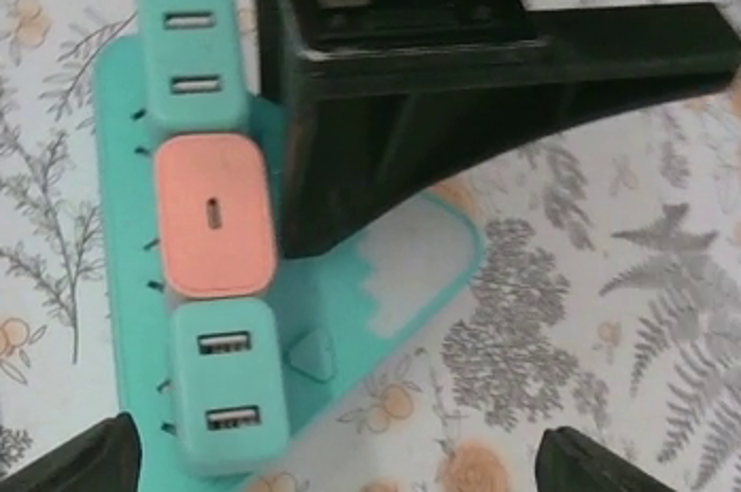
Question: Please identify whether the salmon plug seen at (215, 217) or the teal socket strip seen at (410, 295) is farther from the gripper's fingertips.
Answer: the teal socket strip

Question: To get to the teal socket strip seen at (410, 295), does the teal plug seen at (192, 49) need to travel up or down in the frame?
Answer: down

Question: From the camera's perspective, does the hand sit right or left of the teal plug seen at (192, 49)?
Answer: right

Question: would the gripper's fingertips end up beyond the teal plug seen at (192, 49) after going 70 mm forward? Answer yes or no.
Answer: no

